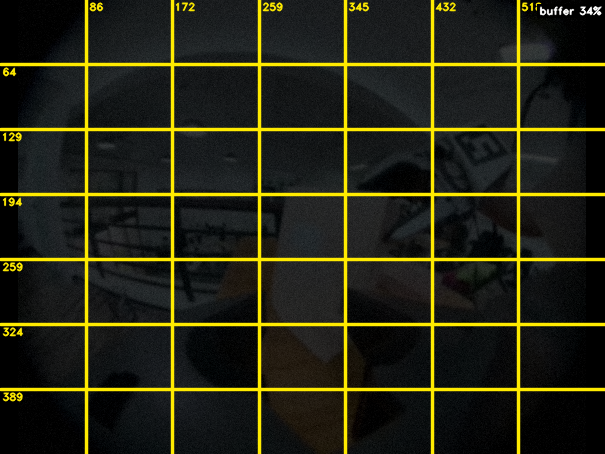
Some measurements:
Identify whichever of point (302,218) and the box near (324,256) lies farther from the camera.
Of point (302,218) and the box near (324,256), the one sitting further away is point (302,218).
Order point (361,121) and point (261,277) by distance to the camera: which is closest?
Looking at point (361,121) and point (261,277), the camera sits closer to point (261,277).
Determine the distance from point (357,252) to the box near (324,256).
Measured point to point, point (357,252) and the box near (324,256) are 5.7 cm apart.
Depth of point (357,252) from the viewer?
The estimated depth of point (357,252) from the camera is 16.6 cm.
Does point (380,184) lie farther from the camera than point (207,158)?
no
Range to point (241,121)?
Relative to the camera, point (241,121) sits at a depth of 371.3 cm.
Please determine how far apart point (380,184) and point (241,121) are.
The segment joining point (380,184) and point (241,121) has a length of 546.9 cm.
